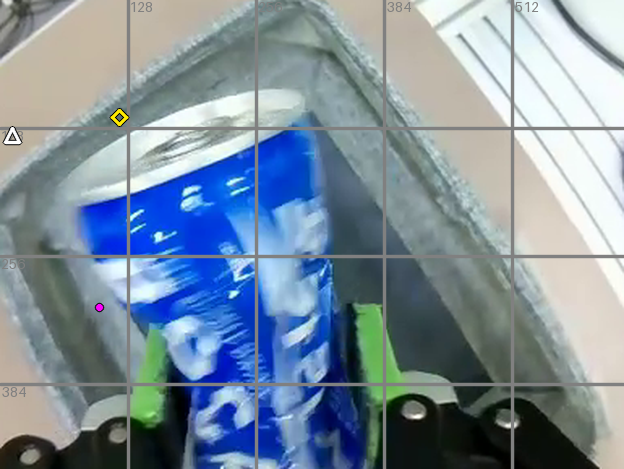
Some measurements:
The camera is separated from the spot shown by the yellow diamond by 0.294 m.
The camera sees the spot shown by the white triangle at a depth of 0.368 m.
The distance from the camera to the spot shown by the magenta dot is 0.342 m.
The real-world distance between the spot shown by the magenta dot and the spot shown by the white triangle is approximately 0.141 m.
